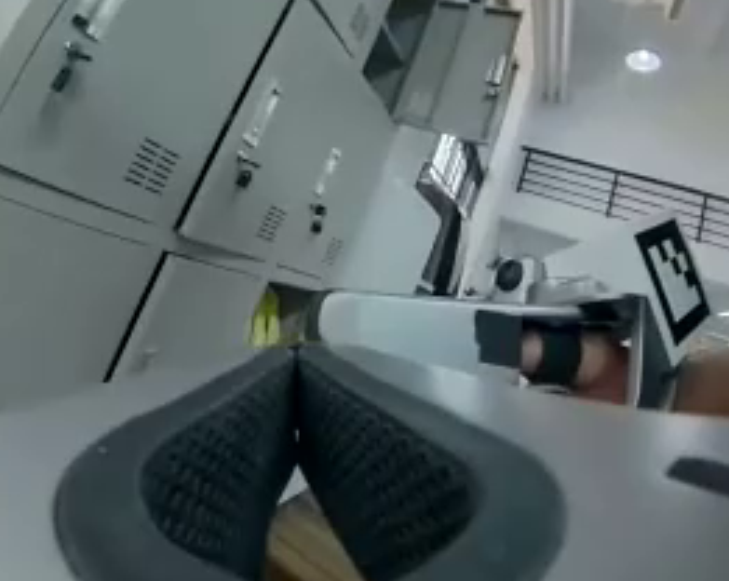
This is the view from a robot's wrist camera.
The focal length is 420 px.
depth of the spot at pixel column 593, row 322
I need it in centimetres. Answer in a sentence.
The spot at pixel column 593, row 322 is at a depth of 17.8 centimetres.
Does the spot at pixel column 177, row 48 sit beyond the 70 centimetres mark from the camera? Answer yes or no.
No
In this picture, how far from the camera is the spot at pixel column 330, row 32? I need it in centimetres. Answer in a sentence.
From the lens, the spot at pixel column 330, row 32 is about 67.0 centimetres away.
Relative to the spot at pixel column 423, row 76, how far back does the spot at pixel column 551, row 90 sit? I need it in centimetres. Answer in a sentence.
Compared with the spot at pixel column 423, row 76, the spot at pixel column 551, row 90 is farther from the lens by 527.0 centimetres.
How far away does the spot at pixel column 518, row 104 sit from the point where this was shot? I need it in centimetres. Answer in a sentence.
Seen from the camera, the spot at pixel column 518, row 104 lies at a depth of 599.3 centimetres.
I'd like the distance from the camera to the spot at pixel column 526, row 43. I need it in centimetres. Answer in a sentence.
The camera's distance to the spot at pixel column 526, row 43 comes out to 524.8 centimetres.
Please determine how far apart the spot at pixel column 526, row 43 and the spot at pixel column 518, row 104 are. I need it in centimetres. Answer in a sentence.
From the spot at pixel column 526, row 43 to the spot at pixel column 518, row 104 it is 98.6 centimetres.
